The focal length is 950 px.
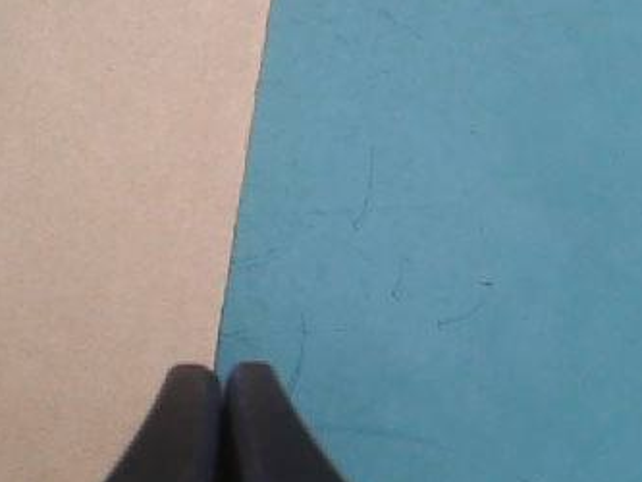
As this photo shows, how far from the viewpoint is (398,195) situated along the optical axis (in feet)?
0.965

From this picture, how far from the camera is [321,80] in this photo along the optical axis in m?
0.295

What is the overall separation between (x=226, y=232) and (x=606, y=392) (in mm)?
121

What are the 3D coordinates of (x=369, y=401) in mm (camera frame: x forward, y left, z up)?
(284, -14, -47)

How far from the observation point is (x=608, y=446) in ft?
0.970

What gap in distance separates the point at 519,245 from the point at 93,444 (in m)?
0.139

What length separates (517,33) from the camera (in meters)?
0.309

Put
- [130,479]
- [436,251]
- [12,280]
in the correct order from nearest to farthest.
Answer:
[130,479]
[12,280]
[436,251]

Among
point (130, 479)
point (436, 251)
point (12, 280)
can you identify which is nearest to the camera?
point (130, 479)

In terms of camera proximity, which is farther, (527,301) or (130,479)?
(527,301)

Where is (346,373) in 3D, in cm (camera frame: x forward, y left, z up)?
(28.4, -0.7, -3.8)

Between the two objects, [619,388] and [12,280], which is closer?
[12,280]

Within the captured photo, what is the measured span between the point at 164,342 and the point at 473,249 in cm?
9.7

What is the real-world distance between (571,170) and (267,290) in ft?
0.336

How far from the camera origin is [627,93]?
314 millimetres

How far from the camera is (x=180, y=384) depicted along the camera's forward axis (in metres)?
0.112

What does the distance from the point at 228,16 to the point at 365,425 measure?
0.130 metres

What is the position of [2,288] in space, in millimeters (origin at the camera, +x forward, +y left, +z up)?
(266, 91, -14)

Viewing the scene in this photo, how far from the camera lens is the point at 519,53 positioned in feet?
1.013

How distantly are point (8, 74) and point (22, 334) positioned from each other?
78 millimetres

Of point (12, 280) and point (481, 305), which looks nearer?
point (12, 280)

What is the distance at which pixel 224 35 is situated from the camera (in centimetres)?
29.1

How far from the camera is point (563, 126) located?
308mm
